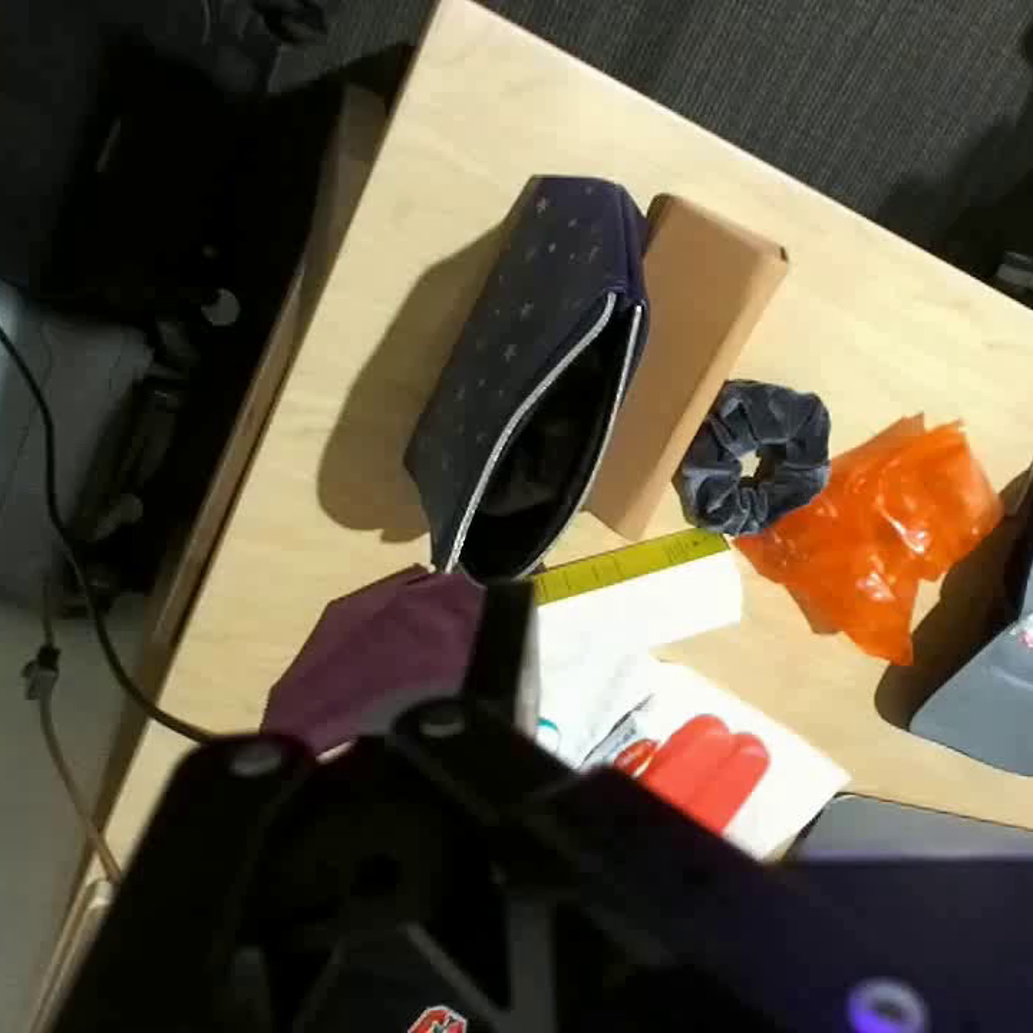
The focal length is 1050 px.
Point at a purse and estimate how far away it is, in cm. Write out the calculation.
Location: (534, 343)
Opposite edges: (452, 572), (621, 185)
Apparent span = √((621 - 452)² + (572 - 185)²) = 422 px
Physical span ≈ 19.0 cm
Distance = focal length · physical span / apparent span = 1050 · 19.0 / 422 = 47.3 cm
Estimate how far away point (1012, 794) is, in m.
0.814
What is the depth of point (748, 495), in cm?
59.3
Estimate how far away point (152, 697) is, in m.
0.621
